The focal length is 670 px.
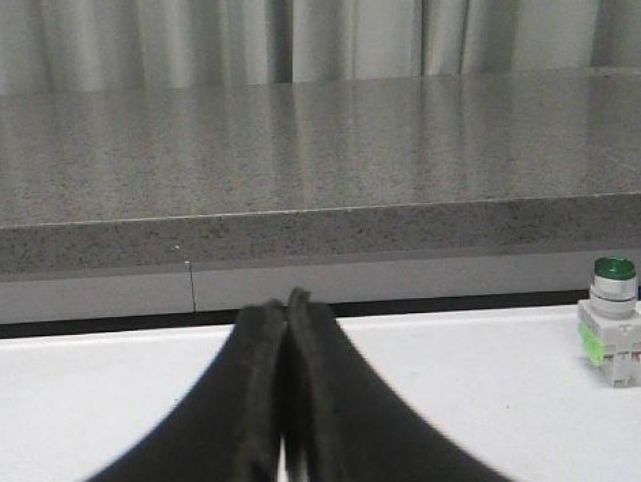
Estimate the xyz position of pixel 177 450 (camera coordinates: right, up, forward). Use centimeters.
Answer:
(-1.6, -2.3, 7.5)

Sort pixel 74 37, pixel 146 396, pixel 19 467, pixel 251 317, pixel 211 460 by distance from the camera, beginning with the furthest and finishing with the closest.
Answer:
pixel 74 37
pixel 146 396
pixel 19 467
pixel 251 317
pixel 211 460

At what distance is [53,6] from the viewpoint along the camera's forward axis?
3.533 ft

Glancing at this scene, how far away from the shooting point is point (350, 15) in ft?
3.653

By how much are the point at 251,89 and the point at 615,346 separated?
76.6 cm

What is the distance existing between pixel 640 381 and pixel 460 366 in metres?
0.114

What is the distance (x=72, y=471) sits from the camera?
1.294 ft

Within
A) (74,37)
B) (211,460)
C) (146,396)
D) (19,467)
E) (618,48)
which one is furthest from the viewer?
(618,48)

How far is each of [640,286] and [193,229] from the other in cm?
37.0

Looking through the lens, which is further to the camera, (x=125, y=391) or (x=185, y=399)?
(x=125, y=391)

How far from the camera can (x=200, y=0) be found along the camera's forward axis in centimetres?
108.9

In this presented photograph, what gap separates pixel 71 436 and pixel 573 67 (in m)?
1.029

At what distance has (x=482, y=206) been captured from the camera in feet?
1.708

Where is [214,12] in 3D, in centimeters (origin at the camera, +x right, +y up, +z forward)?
(-18.2, 39.1, 111.5)

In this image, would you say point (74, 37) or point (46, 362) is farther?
point (74, 37)

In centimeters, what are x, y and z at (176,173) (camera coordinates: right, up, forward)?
(-13.6, 6.3, 62.1)

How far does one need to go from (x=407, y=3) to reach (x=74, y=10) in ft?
1.801

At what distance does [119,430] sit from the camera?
0.427 meters

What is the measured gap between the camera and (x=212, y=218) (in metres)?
0.509

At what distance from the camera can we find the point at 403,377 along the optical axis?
47.7cm

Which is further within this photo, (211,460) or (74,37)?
(74,37)

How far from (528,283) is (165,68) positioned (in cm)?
78.5

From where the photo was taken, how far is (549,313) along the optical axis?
1.818 feet
